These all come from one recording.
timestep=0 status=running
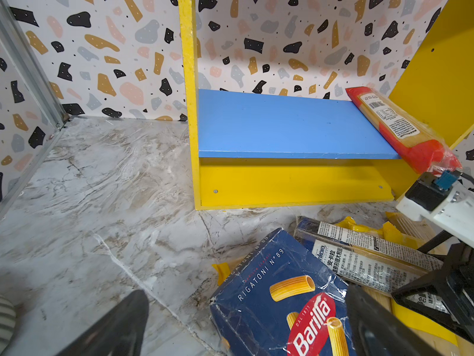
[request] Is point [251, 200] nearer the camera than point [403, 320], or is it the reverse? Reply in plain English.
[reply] Point [403, 320] is closer to the camera.
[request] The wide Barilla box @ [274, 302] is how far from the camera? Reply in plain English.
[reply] Close to 22.9 cm.
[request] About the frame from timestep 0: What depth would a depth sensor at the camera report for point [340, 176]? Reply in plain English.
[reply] It's 51.0 cm away.
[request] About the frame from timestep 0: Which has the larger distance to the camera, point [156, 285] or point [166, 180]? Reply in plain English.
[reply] Point [166, 180] is farther.
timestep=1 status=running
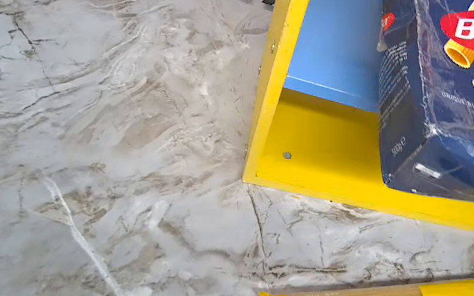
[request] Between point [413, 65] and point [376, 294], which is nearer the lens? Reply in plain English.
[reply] It's point [413, 65].
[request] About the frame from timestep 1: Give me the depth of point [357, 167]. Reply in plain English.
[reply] Point [357, 167] sits about 45.8 cm away.
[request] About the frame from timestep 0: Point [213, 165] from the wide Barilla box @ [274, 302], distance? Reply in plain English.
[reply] 32.2 cm or so.
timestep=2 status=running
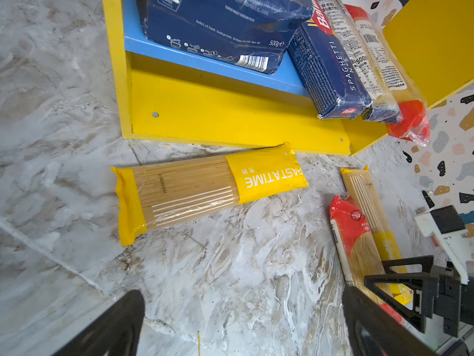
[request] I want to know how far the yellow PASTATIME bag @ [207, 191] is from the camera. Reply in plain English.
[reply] Depth: 27.8 cm.
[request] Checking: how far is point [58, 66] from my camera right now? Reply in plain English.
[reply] I'd estimate 29.5 cm.
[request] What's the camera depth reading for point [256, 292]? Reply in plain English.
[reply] About 27.7 cm from the camera.
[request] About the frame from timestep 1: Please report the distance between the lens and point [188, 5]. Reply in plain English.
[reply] Looks like 59.4 cm.
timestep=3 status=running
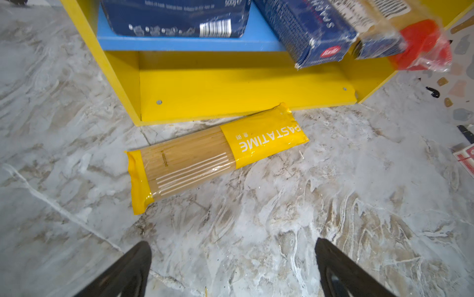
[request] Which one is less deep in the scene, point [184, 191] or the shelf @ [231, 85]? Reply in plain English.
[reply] Point [184, 191], by the look of it.
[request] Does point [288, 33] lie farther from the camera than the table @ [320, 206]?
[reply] no
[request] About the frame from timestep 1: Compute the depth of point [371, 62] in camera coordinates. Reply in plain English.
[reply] Around 35.8 cm.
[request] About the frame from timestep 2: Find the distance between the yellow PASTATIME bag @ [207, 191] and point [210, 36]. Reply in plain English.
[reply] Approximately 16.5 cm.
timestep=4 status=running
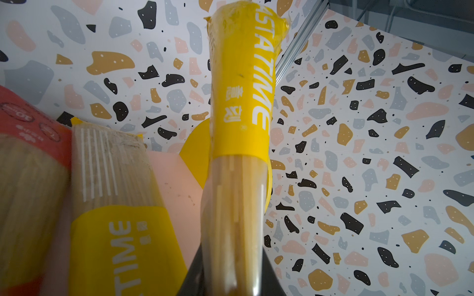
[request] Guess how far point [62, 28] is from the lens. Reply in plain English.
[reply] 25.0 cm, roughly.
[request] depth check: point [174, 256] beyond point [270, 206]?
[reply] no
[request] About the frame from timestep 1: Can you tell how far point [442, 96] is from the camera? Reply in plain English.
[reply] I'd say 23.9 cm.
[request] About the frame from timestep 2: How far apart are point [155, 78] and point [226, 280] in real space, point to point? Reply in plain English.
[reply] approx 31.3 cm
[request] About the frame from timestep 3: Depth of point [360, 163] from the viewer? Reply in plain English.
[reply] It's 33.7 cm away.
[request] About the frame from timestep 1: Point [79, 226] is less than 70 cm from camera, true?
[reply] yes
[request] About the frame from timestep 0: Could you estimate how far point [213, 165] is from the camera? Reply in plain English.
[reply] Around 48.6 cm.
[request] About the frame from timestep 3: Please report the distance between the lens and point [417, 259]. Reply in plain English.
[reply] Point [417, 259] sits about 27.9 cm away.
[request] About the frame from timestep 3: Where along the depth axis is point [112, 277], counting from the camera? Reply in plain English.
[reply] It's about 6.8 cm away.
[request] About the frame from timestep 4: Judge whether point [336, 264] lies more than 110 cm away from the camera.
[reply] no
